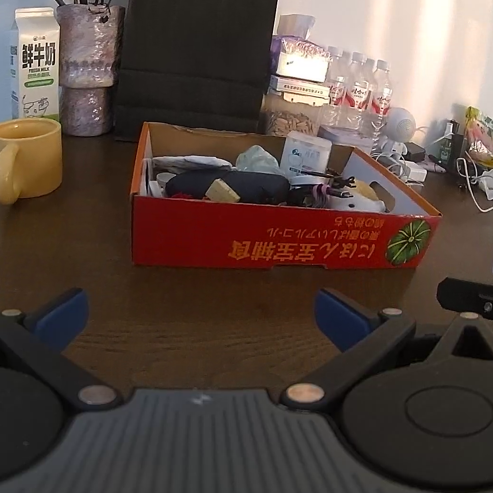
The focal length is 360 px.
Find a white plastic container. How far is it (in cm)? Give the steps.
Pixel: (306, 153)
Edge pixels: (283, 152), (328, 162)
Size in the image = sqrt((328 - 283)^2 + (162 - 152)^2) = 46 px
Actual size: about 6.6 cm
Depth = focal length * actual size / size in the image = 360 * 6.6 / 46 = 51.7 cm
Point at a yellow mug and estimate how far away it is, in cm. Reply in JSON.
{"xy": [26, 146], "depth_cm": 37.2}
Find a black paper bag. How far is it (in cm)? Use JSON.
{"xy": [195, 58], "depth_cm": 58.3}
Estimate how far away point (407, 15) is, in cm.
65.9
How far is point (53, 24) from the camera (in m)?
0.50
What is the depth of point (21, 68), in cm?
49.2
